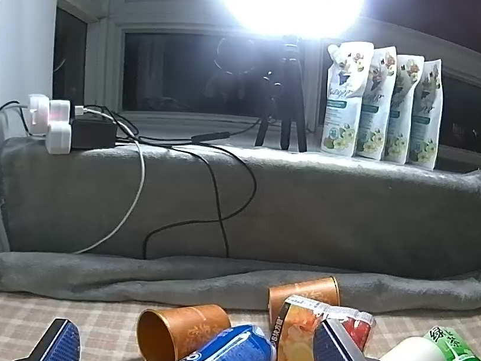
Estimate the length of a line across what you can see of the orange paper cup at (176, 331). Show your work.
Physical span ≈ 10.3 cm
Endpoints: (138, 345), (227, 315)
Apparent span = √((227 - 138)² + (345 - 315)²) = 94 px
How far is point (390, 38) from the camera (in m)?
1.055
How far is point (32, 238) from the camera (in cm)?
51.9
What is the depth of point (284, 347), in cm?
34.0
